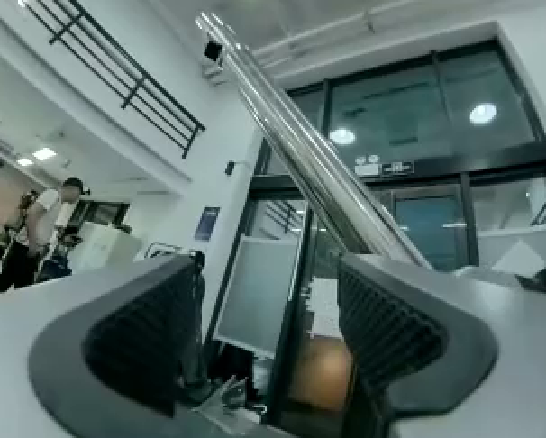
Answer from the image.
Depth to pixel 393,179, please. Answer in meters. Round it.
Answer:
~2.84 m
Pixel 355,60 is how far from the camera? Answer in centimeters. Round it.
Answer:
~347 cm
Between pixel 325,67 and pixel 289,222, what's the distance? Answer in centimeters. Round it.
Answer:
~244 cm
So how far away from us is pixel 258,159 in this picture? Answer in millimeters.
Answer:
~4138 mm
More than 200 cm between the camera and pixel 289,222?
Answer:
yes
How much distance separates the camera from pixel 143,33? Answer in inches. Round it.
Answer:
~138 in
